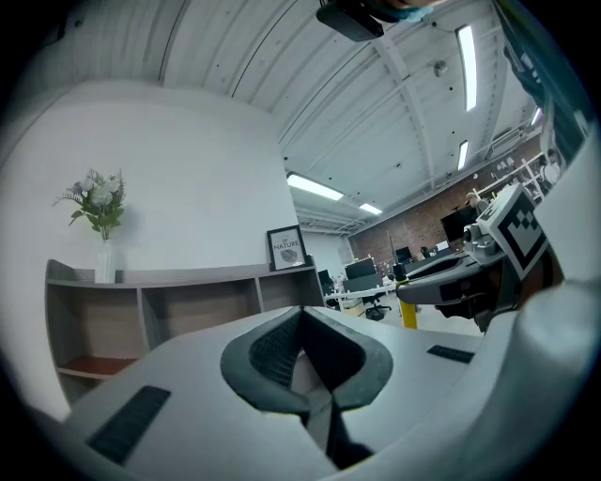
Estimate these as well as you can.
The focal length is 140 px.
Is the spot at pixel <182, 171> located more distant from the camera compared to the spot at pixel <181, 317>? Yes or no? Yes.
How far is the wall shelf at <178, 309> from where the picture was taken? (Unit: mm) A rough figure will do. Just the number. 388
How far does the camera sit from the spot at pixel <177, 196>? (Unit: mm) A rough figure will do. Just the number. 532
